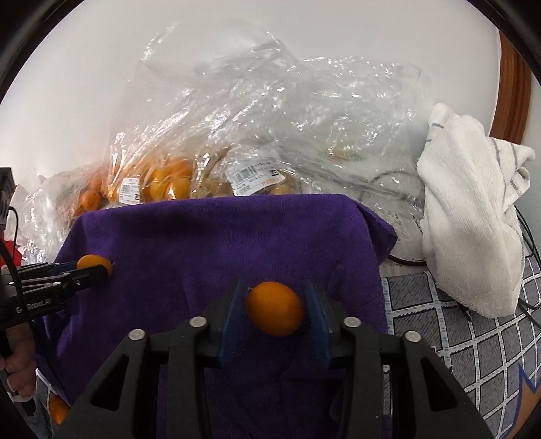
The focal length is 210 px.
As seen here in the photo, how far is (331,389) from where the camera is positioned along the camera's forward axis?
92 mm

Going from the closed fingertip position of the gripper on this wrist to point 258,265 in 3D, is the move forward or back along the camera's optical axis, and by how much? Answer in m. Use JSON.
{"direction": "forward", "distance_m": 0.031}

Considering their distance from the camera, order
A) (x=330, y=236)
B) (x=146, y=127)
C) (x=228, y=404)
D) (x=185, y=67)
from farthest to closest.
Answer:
(x=146, y=127), (x=185, y=67), (x=330, y=236), (x=228, y=404)

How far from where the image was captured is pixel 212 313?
0.083 meters

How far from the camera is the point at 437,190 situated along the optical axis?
13.9 centimetres

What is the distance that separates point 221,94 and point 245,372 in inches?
11.21

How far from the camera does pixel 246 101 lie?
20.9cm

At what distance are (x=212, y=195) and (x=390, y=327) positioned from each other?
0.639ft

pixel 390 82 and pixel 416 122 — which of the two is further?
pixel 416 122

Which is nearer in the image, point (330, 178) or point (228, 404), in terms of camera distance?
point (228, 404)

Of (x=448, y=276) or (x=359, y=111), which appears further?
(x=359, y=111)

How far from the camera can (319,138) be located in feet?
0.709

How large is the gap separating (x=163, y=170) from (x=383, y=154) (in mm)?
275

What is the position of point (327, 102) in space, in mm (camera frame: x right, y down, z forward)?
(58, -140, 194)

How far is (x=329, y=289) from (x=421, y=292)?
7.7cm

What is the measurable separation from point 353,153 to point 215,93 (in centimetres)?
18.6

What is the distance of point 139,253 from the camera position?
0.182 metres

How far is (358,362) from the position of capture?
0.053 metres

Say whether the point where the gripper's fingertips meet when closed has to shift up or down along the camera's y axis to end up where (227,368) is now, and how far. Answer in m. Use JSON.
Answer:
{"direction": "down", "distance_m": 0.053}

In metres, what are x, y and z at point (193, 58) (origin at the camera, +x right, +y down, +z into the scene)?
(-0.108, -0.229, 0.193)

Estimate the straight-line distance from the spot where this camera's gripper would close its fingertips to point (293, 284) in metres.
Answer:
0.022

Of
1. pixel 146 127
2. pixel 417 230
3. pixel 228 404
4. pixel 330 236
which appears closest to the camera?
pixel 228 404

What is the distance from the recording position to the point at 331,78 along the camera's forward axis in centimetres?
16.9

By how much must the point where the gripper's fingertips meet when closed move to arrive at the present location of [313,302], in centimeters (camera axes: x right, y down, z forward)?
(1.7, -0.2, -3.6)

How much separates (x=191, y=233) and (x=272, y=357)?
0.126 metres

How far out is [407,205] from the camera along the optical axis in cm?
19.2

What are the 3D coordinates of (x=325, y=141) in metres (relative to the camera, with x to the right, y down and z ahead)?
(0.058, -0.100, 0.217)
